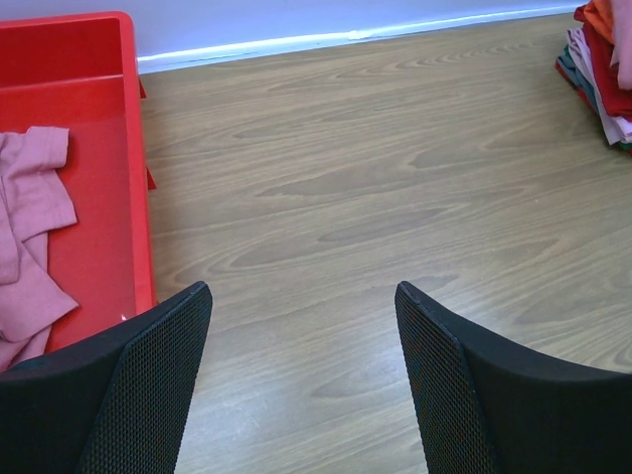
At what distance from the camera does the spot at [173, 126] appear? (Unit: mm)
approx. 489 millimetres

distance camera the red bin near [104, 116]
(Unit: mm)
approx. 484 millimetres

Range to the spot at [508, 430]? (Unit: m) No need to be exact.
approx. 0.06 metres

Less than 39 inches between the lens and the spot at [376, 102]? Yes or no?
yes

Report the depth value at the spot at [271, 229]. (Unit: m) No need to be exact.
approx. 0.43 metres

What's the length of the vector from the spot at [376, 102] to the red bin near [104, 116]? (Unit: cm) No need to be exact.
approx. 35 centimetres

